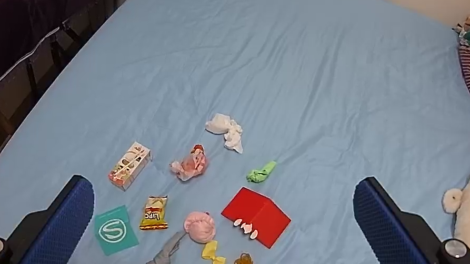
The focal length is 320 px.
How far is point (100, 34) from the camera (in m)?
1.086
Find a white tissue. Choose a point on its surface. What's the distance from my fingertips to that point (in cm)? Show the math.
Where the fingertips would meet: at (225, 180), depth: about 12.9 cm
White tissue: at (222, 123), depth: about 83.1 cm
Ahead = object depth - fingertip depth = 83.1 - 12.9 = 70.2 cm
Right of the fingertips: about -0.3 cm
Down from the fingertips: about 4.8 cm
Straight-line distance = sqrt(ahead^2 + right^2 + down^2) = sqrt(70.2^2 + (-0.3)^2 + 4.8^2) = 70.4 cm
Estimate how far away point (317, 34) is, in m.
1.097
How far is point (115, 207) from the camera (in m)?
0.710
